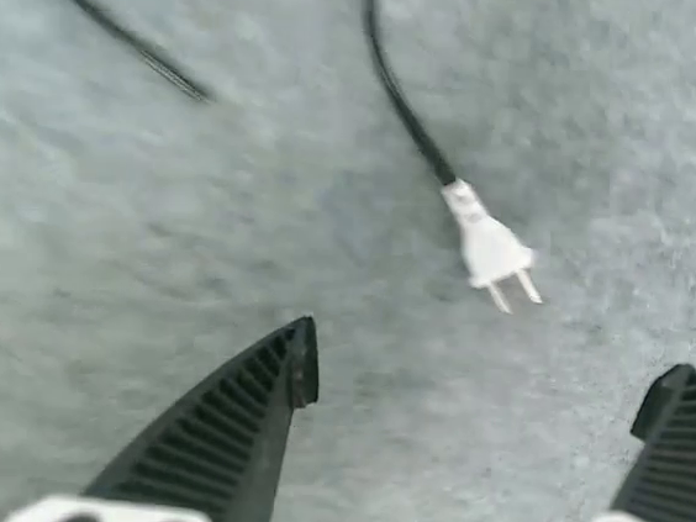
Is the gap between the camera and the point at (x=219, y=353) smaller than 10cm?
No.
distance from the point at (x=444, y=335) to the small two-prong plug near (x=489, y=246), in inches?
1.5
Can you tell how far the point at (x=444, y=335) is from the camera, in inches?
8.7
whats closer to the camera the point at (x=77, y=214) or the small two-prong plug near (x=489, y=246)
point at (x=77, y=214)
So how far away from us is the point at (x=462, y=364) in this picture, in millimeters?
225
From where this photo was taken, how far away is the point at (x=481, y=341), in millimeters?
225
